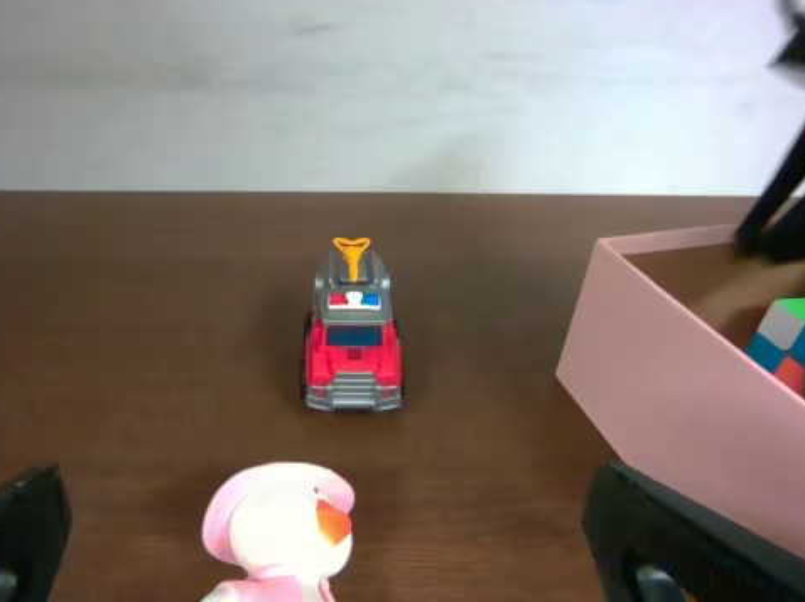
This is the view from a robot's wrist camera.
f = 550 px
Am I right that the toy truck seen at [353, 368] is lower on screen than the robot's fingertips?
No
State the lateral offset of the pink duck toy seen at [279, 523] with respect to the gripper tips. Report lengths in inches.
0.8 in to the left
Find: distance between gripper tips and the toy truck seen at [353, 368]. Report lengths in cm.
Approx. 22.9 cm
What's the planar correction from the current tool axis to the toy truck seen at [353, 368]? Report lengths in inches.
0.5 in to the right; 4.2 in down
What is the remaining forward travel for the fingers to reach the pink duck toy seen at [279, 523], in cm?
Approx. 9.4 cm
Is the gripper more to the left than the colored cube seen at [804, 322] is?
Yes
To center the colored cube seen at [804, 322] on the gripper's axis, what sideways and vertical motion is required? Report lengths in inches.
10.8 in to the right; 3.1 in down
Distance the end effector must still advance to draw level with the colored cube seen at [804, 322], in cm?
Approx. 20.6 cm
